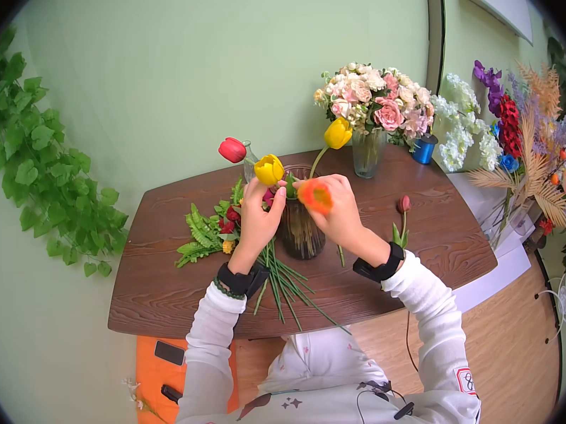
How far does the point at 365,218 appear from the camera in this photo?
21.70 inches

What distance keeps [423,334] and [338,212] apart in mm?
246

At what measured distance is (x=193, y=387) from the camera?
0.221 m

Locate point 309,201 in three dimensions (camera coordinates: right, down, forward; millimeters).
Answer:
(30, -12, 241)

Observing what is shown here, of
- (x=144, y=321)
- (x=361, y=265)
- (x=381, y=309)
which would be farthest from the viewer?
(x=144, y=321)

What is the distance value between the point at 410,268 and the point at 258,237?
0.244 m

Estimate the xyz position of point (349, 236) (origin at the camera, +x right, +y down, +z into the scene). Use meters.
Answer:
(0.096, 0.035, 0.302)

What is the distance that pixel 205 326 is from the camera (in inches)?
12.18

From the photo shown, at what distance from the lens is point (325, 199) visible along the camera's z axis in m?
0.240

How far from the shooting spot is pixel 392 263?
0.293 meters

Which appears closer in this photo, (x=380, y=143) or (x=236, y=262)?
(x=236, y=262)

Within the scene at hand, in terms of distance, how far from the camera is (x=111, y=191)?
0.569 meters

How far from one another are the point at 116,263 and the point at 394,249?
0.913 m

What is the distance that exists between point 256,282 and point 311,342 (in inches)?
10.47

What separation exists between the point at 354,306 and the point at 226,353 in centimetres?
27.6

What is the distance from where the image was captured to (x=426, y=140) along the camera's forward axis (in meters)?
0.618

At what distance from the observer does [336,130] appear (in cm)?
30.1

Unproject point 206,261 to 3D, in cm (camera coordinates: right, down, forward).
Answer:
(-20.1, 12.9, 53.6)

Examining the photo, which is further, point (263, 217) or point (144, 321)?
point (144, 321)

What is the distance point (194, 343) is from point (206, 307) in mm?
73

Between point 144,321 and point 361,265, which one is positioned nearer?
point 361,265

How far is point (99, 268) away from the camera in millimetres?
608

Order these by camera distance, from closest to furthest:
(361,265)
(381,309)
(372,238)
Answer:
1. (372,238)
2. (361,265)
3. (381,309)
